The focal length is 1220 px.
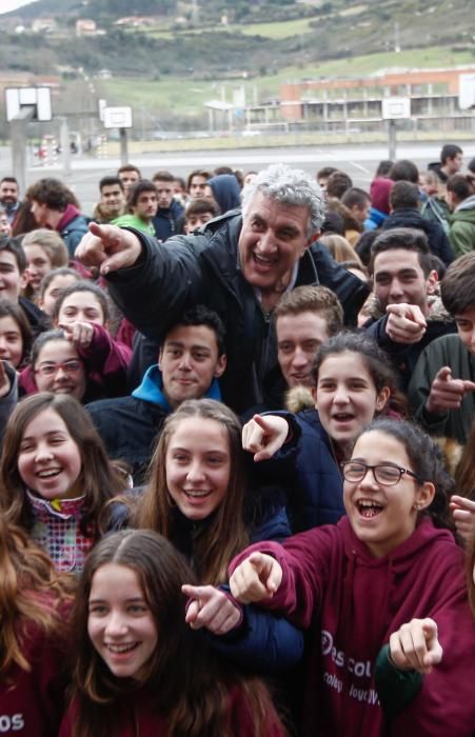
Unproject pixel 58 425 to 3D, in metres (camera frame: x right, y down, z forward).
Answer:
(-0.51, 0.17, 3.50)

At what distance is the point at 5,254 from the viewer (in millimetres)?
5387

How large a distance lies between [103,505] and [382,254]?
1.68 metres

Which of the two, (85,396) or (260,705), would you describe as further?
(85,396)

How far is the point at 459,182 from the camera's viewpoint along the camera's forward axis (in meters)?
9.59

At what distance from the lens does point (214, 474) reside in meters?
3.15

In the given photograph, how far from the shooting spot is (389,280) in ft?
15.0

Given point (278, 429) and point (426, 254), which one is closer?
point (278, 429)

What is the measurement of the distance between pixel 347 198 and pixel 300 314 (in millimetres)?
6081

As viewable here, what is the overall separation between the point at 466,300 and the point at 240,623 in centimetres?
146

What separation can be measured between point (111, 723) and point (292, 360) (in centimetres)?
150

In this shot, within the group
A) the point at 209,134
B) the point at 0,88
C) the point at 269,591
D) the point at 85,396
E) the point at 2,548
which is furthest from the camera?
the point at 209,134

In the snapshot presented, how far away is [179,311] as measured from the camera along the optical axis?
3.92 metres

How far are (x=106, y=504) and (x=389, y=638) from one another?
104cm

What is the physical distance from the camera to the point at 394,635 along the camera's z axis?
2451mm

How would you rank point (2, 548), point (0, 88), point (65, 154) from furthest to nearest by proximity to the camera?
point (0, 88)
point (65, 154)
point (2, 548)

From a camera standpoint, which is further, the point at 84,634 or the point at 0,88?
the point at 0,88

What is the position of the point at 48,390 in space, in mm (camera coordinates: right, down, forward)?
(-653, 75, 4211)

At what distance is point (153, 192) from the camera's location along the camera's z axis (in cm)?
871

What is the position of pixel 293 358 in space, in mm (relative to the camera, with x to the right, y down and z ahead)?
(182, -33, 3957)

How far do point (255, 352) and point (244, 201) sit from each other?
510 millimetres

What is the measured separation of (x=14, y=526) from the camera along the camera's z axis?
3.27 meters

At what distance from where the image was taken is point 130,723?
9.25ft
